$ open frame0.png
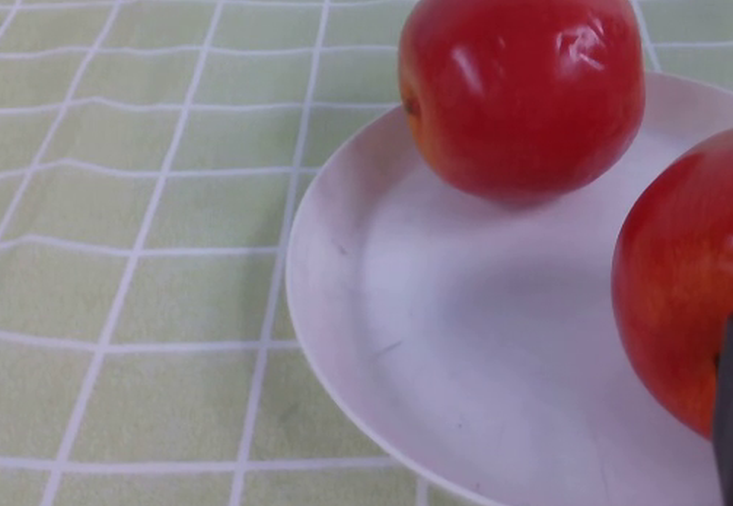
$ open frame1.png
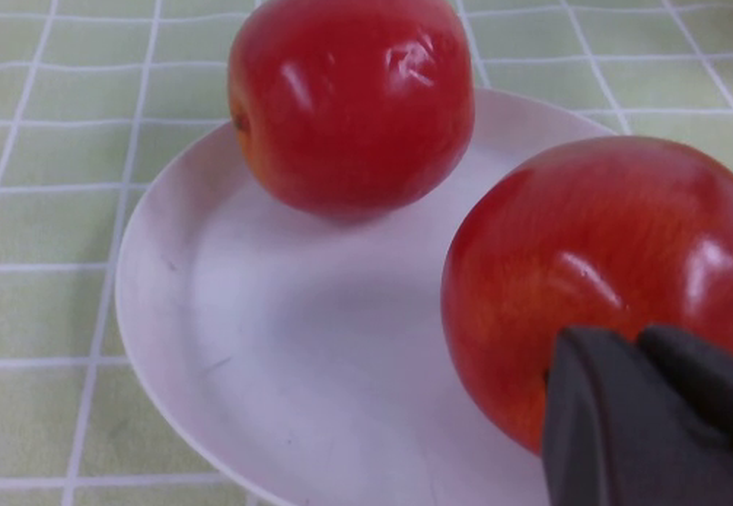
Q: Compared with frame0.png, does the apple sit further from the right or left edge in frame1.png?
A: Right.
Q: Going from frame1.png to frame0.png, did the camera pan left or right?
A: Left.
